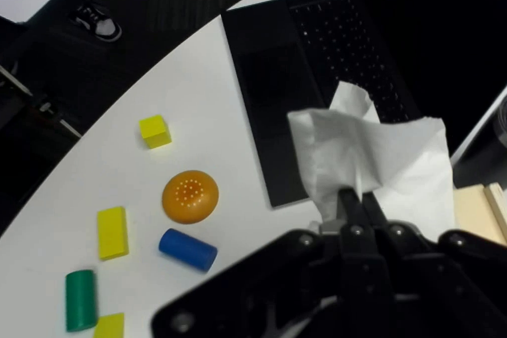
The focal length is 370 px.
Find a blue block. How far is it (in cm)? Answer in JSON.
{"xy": [179, 245], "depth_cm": 42.4}
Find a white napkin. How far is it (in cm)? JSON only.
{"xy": [361, 154], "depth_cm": 16.4}
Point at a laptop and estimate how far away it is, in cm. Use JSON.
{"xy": [432, 53], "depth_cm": 45.0}
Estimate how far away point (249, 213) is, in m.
0.465
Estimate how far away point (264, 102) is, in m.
0.526
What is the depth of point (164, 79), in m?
0.556
